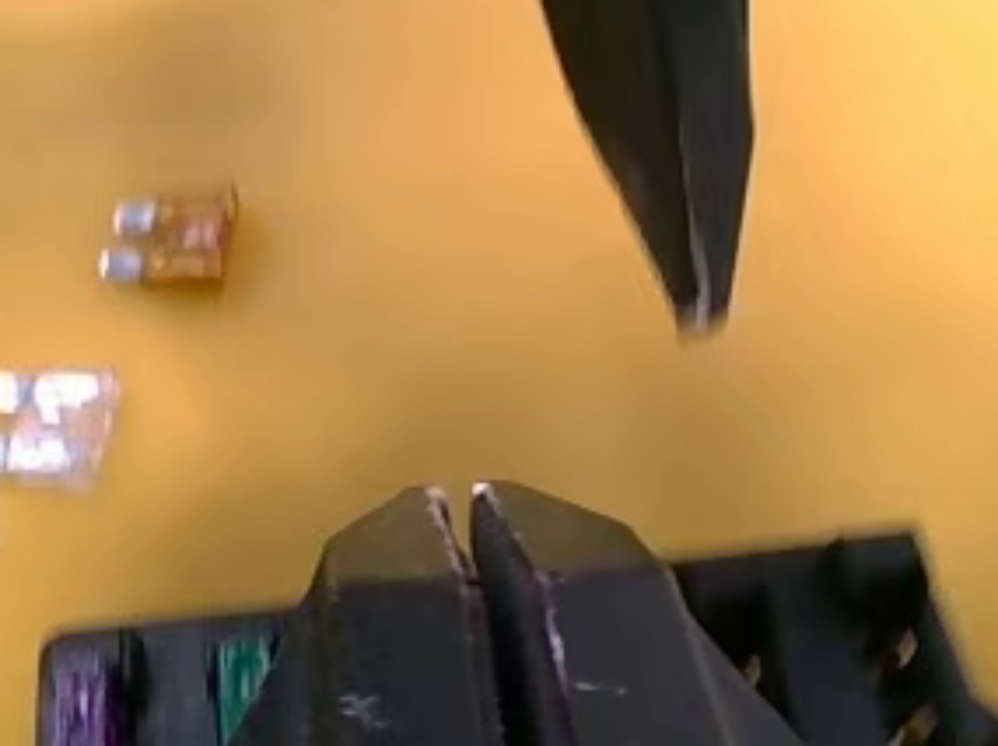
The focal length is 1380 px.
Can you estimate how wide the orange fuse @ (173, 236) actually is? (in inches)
Approximately 0.7 in
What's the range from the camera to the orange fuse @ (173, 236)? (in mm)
Approximately 195 mm
